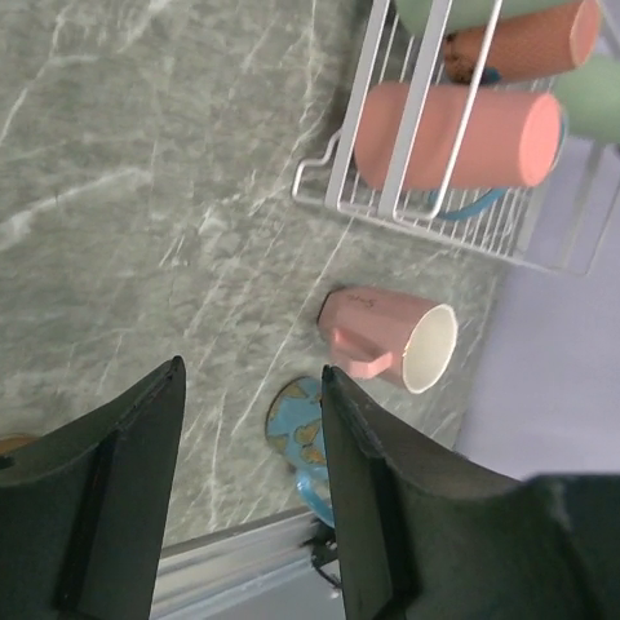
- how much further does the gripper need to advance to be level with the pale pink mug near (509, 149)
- 8.2 inches
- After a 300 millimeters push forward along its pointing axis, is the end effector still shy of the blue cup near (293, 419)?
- no
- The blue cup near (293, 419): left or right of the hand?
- right
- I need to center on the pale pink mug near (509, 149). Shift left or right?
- right
